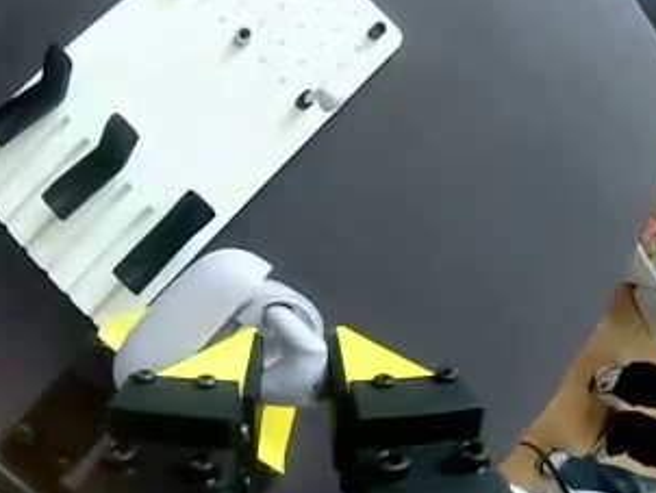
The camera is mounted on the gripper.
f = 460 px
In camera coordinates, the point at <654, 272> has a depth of 1.187 m.
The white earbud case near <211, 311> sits 0.096 m from the camera.
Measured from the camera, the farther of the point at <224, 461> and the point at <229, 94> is the point at <229, 94>.
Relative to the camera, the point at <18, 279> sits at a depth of 0.248 m.
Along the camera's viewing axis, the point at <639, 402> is 1.203 m out.
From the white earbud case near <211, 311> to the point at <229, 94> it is 0.220 m.
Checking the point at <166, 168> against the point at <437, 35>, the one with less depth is the point at <166, 168>.
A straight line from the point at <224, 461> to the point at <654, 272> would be 1.530 m long.
